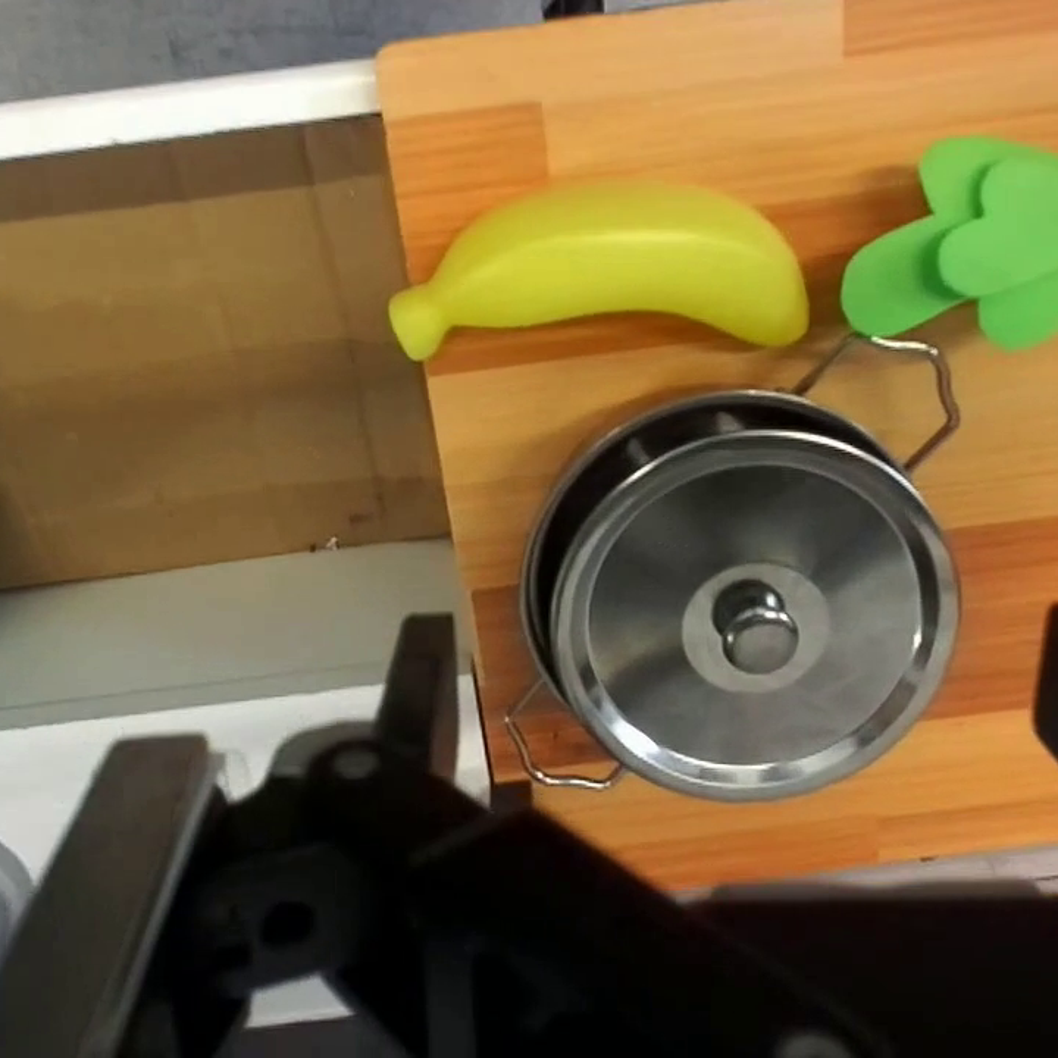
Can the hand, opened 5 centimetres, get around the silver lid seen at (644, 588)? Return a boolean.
false

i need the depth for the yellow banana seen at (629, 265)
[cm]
24.1 centimetres

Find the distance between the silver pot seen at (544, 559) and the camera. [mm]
266 millimetres

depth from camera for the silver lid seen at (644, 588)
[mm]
263 millimetres

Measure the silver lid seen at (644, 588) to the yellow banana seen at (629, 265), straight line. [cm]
7.7 centimetres

